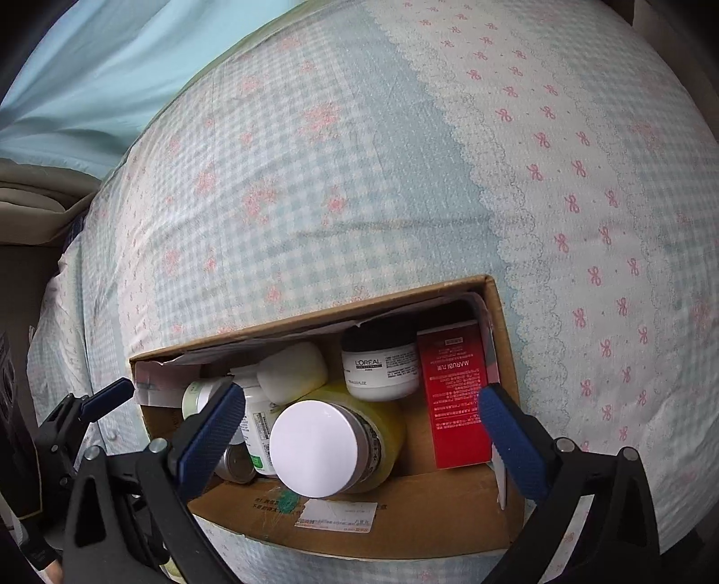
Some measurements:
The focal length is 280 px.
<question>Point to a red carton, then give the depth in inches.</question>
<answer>(456, 395), 6.5 in</answer>
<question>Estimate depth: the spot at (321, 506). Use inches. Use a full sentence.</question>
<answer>The camera is separated from the spot at (321, 506) by 7.4 in.</answer>
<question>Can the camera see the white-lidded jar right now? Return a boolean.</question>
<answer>true</answer>
